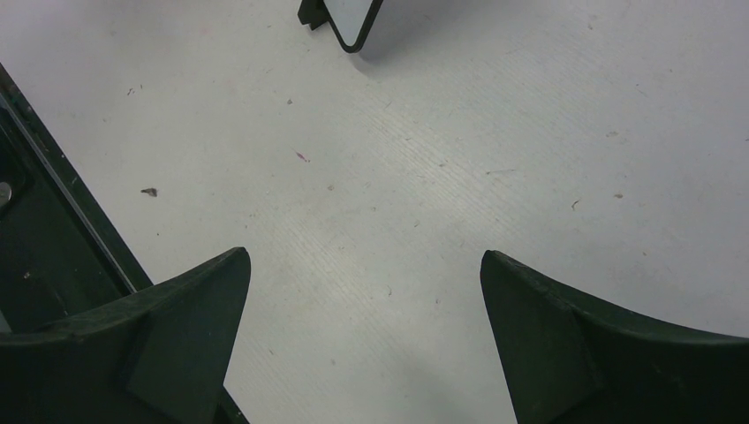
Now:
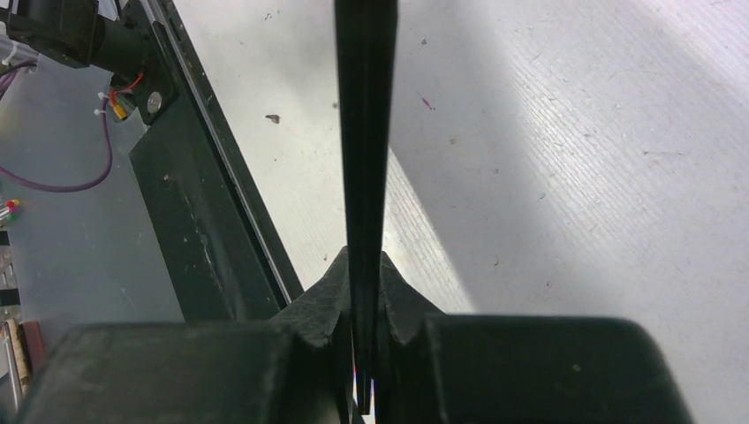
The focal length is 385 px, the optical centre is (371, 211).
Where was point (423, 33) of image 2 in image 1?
[287, 94]
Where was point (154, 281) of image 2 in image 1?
hidden
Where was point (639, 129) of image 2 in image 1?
[479, 154]
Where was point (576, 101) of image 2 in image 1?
[427, 138]
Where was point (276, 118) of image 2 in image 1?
[154, 192]
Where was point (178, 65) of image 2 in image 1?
[31, 150]
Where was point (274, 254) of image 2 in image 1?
hidden
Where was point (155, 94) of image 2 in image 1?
[3, 184]
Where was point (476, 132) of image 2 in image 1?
[350, 177]
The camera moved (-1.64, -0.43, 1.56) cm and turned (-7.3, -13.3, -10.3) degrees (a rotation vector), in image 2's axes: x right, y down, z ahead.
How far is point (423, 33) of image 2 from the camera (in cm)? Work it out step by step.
Same point in image 1: (287, 94)
Lens distortion: small
Without the rotation = (287, 94) rotated by (7.3, 13.3, 10.3) degrees = (403, 35)
Disparity in x = 403 - 423 = -20 px
Pixels from centre = 403 - 371 = 32 px
Depth = (focal length * move right - pixels from centre * move ahead) / disparity = (385 * (-1.64) - 32 * 1.56) / (-20) = (-631.4 - 49.92) / (-20) = -681.32 / (-20) = 34.1 cm
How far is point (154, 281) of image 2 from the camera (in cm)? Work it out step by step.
Same point in image 1: hidden, so can't triangulate
Depth by eye ≈ 48.1 cm
